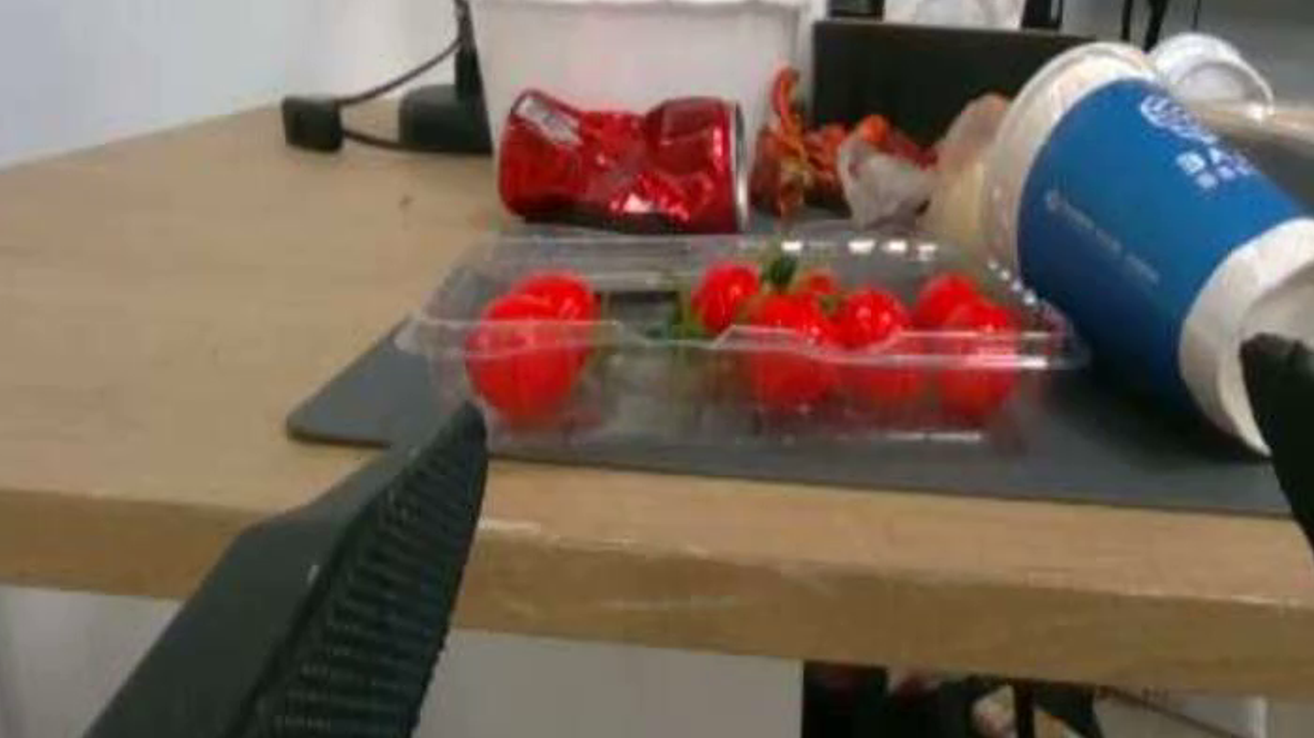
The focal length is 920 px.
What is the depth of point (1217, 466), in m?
0.269
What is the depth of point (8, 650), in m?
1.002
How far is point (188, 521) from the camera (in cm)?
22.7
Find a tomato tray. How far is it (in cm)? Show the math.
Location: (734, 340)
Endpoints: (398, 338), (1070, 338)
Size in the image = 1070 − 398 = 672 px
True size ≈ 18.7 cm
Distance = focal length × true size ÷ size in the image = 920 × 18.7 ÷ 672 = 25.6 cm
